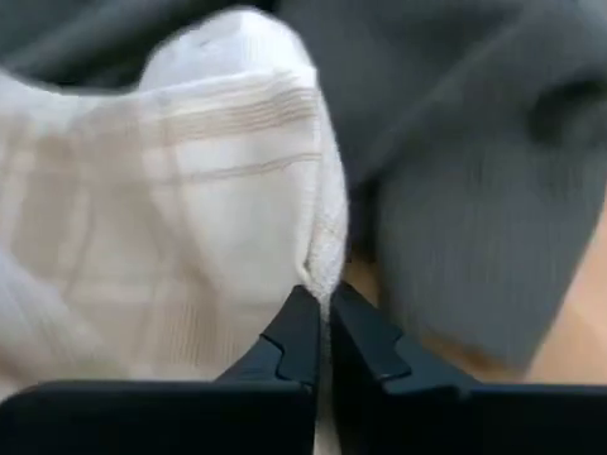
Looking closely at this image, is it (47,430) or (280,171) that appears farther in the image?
(280,171)

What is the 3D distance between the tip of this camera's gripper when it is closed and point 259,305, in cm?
2.2

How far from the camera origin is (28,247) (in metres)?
0.16

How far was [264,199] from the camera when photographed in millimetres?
119

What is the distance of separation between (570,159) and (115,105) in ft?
0.55

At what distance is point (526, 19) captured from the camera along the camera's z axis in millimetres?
142

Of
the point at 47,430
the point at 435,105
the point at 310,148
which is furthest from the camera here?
the point at 435,105

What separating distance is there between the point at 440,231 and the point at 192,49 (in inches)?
4.14

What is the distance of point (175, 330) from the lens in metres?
0.14

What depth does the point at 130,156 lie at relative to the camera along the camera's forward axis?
5.57 inches

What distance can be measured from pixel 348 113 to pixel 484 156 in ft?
0.17

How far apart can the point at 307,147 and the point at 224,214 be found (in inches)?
1.35

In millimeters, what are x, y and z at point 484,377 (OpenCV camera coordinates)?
(63, 53, 145)

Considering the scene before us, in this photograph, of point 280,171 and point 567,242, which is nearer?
point 280,171

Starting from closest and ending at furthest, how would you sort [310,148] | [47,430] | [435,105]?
[47,430], [310,148], [435,105]

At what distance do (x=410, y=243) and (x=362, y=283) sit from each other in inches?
0.95

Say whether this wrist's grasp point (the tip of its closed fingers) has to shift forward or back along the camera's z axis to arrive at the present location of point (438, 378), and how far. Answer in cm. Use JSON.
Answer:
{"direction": "back", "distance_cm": 5.0}

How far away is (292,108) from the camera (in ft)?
0.37

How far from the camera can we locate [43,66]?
17.9cm

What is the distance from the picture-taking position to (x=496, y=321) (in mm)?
141

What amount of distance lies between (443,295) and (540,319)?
1.40 inches

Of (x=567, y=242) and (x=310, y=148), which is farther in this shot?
(x=567, y=242)

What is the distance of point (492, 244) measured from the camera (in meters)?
0.14

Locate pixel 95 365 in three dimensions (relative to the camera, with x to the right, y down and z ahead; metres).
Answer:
(-0.074, 0.049, 0.141)

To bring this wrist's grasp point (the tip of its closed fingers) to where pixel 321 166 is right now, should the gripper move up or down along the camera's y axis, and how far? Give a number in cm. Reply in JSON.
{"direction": "up", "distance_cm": 3.6}

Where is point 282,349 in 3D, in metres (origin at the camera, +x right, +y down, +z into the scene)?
(-0.004, 0.020, 0.068)

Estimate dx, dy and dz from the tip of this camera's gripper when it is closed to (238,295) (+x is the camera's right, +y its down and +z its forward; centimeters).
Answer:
(-2.5, 0.1, 1.6)
